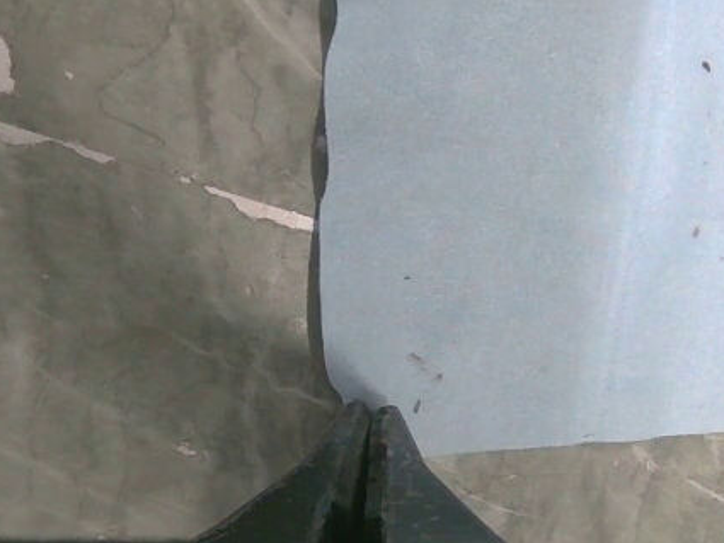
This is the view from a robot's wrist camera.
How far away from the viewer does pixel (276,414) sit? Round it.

15 cm

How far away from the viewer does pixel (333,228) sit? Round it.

14 cm

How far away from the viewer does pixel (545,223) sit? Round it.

16 cm

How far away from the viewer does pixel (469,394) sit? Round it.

16 cm

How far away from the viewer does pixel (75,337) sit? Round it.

13 cm

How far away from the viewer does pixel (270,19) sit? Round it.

13 cm

